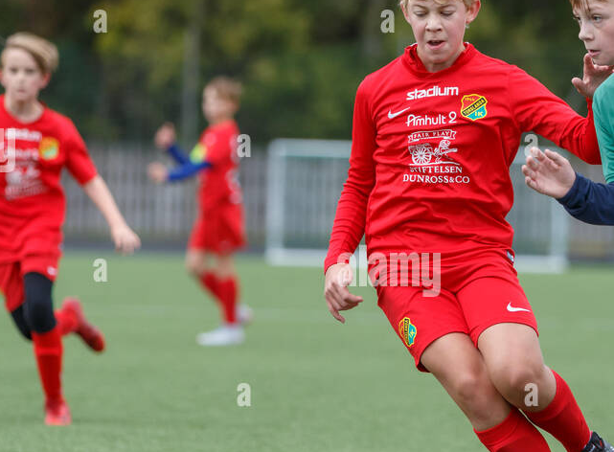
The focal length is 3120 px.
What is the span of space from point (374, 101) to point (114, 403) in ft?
23.4

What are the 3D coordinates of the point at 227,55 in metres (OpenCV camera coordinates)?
(-1.75, -3.76, 69.02)

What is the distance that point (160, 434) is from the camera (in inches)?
580

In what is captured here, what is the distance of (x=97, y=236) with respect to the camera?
187ft

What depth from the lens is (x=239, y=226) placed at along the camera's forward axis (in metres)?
25.0

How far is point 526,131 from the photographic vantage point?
994 cm

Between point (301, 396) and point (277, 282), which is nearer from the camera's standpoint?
point (301, 396)

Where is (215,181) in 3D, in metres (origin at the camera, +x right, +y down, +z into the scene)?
(-0.74, -0.36, 25.08)

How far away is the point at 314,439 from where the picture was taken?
48.4 ft

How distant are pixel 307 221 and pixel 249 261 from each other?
195 inches

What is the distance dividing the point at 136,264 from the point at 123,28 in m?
28.3

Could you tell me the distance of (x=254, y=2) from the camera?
70.5 m

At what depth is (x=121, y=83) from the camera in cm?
5978

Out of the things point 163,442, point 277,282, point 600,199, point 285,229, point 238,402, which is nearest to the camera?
point 600,199

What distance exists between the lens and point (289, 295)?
1386 inches

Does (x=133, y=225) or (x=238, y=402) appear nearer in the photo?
(x=238, y=402)

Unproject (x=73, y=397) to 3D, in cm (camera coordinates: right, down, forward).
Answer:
(-130, 95, 1735)

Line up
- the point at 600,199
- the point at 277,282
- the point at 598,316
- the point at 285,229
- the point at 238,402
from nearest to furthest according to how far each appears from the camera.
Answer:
the point at 600,199 → the point at 238,402 → the point at 598,316 → the point at 277,282 → the point at 285,229

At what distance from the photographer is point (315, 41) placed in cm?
7593

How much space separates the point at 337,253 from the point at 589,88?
0.96 metres

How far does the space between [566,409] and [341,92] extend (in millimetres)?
53112

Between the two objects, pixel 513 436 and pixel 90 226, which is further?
pixel 90 226

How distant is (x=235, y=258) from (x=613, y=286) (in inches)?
469
